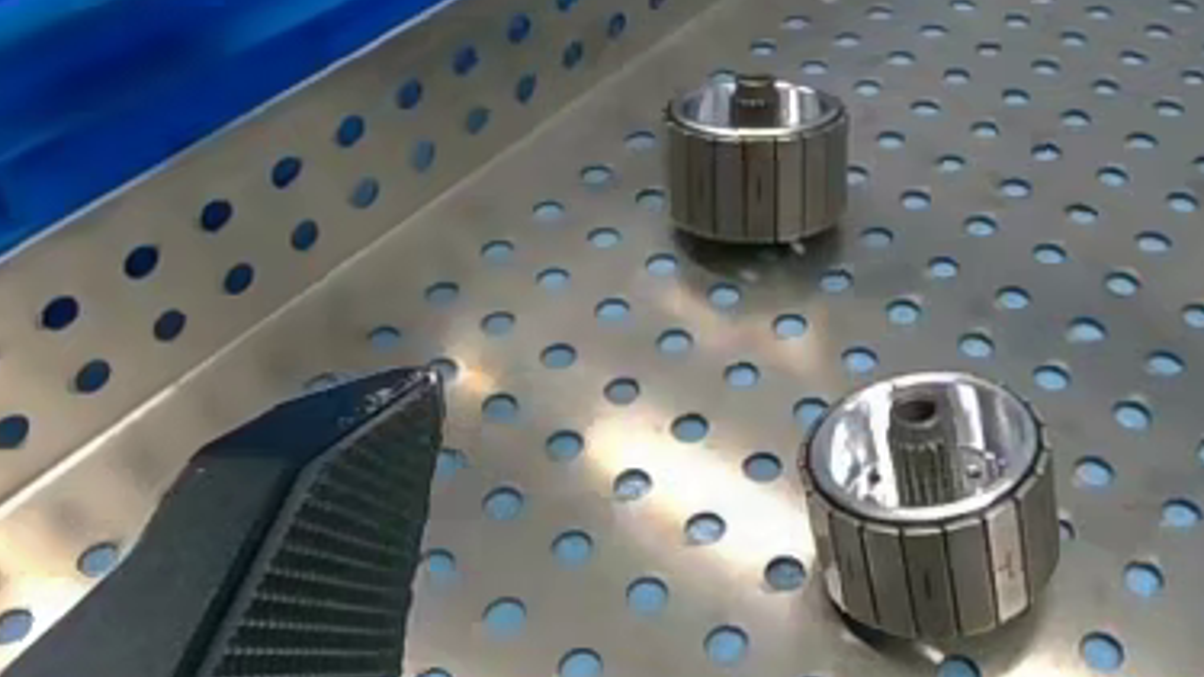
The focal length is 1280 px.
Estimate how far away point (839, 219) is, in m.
0.265
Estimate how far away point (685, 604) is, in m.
0.197
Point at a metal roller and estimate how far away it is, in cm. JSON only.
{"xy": [926, 470], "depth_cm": 18.5}
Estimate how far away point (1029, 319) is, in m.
0.243
